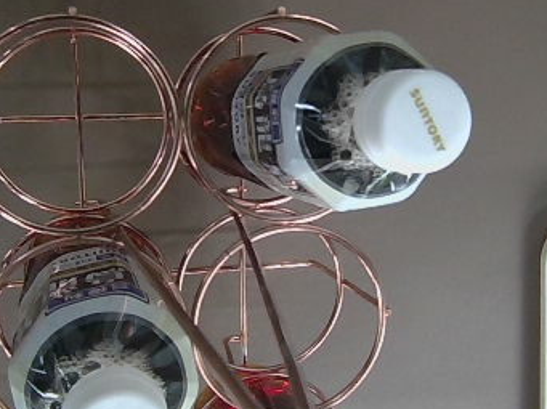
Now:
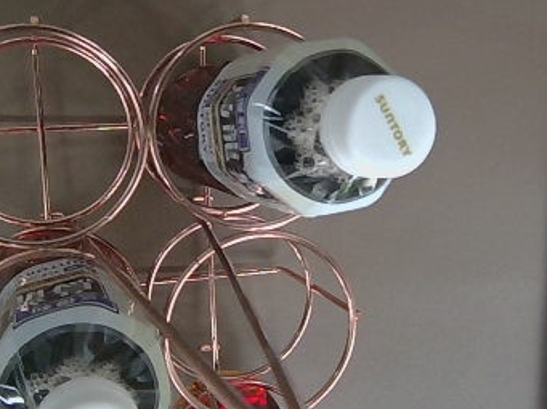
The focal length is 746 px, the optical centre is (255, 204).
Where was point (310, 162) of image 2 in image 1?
moved
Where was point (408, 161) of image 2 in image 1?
moved
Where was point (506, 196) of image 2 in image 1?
[480, 321]
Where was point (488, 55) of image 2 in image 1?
[457, 198]
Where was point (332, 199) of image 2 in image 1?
moved
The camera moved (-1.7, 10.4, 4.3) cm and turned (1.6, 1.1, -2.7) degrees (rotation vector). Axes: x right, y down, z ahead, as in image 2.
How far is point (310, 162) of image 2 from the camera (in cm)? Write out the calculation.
Match in image 1: it moved, so can't triangulate
Depth: about 24.1 cm
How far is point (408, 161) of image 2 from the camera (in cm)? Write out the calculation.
Match in image 1: it moved, so can't triangulate
Depth: about 22.0 cm
